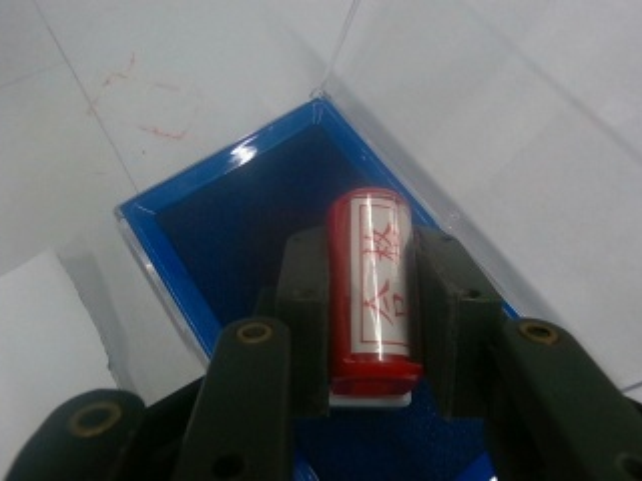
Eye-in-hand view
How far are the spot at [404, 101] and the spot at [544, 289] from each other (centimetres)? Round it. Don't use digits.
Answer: Nine centimetres
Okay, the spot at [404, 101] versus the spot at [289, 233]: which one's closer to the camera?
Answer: The spot at [289, 233]
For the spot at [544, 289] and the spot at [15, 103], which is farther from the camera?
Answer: The spot at [15, 103]
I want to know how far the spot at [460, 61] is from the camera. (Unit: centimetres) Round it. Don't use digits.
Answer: Nineteen centimetres
